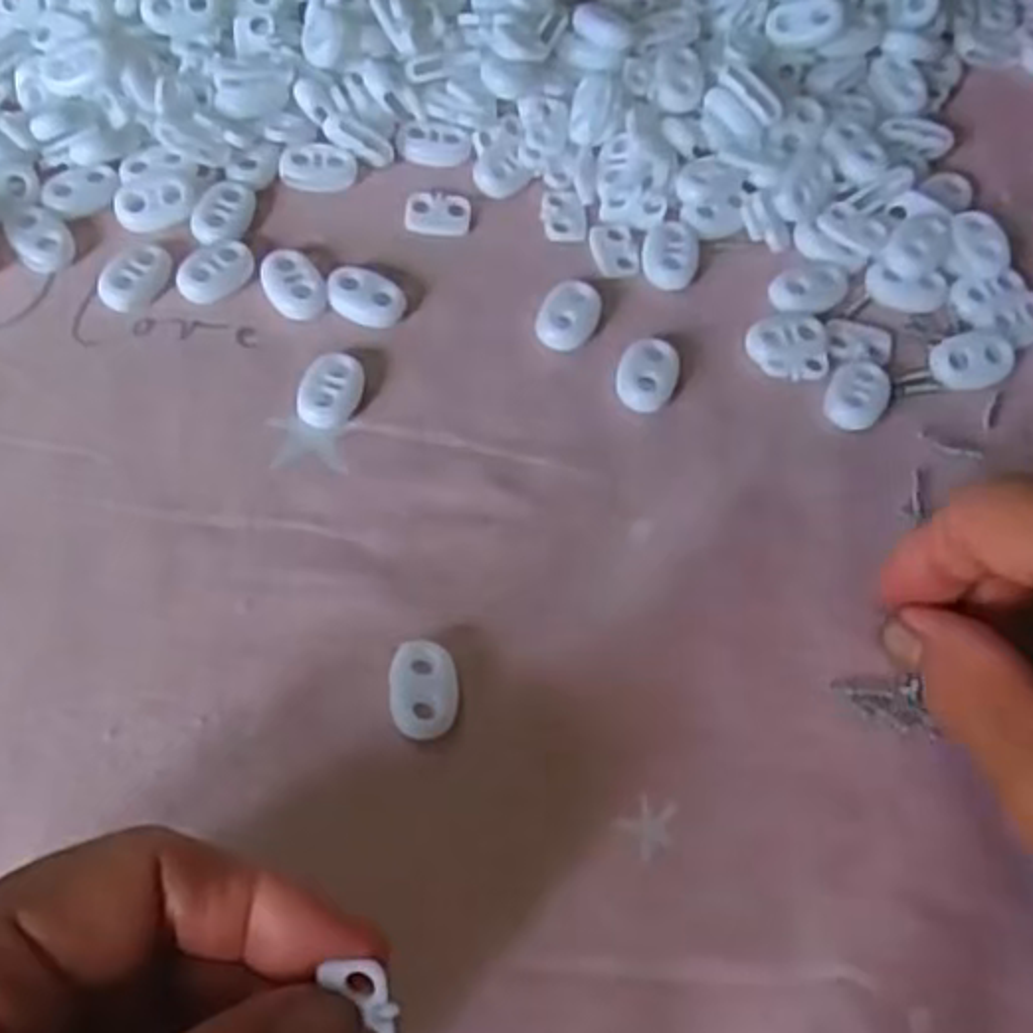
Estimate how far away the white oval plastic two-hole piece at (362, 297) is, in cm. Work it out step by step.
Endpoints: (326, 281), (405, 313)
Real span ≈ 2.3 cm
Span in the image = √((405 − 326)² + (313 − 281)²) = 85 px
Focal length ≈ 1250 px
Distance = focal length × real span / span in the image = 1250 × 2.3 / 85 = 33.8 cm
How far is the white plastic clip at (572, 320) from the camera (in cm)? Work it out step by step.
Endpoints: (567, 280), (567, 352)
Real span ≈ 2.0 cm
Span in the image = 352 − 280 = 72 px
Distance = focal length × real span / span in the image = 1250 × 2.0 / 72 = 34.7 cm
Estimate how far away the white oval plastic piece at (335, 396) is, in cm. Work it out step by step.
Endpoints: (330, 352), (330, 430)
Real span ≈ 2.0 cm
Span in the image = 430 − 352 = 78 px
Distance = focal length × real span / span in the image = 1250 × 2.0 / 78 = 32.1 cm
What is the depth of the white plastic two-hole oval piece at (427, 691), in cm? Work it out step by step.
Endpoints: (423, 639), (423, 742)
Real span ≈ 2.3 cm
Span in the image = 742 − 639 = 103 px
Distance = focal length × real span / span in the image = 1250 × 2.3 / 103 = 27.9 cm
